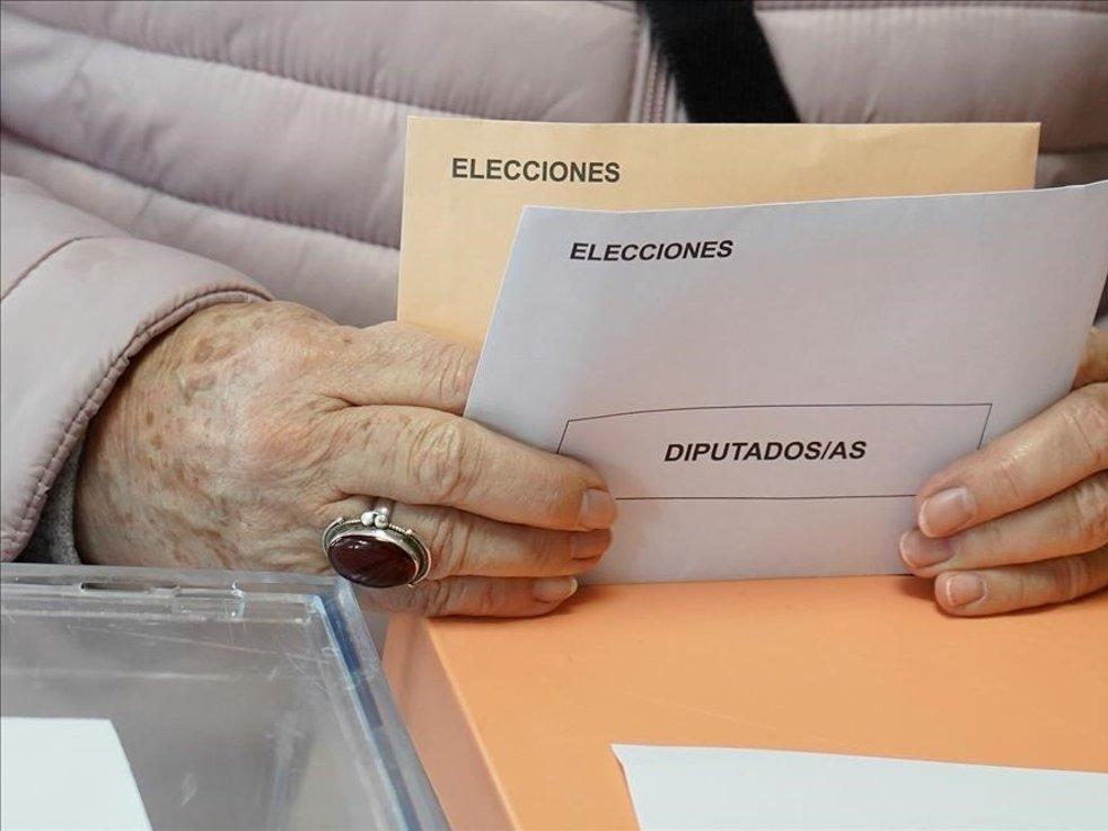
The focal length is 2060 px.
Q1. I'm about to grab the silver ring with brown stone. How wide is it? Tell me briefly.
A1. 29 millimeters wide.

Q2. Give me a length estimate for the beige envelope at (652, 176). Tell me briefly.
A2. 166 millimeters or so.

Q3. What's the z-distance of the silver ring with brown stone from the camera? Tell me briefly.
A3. Maybe 531 millimeters.

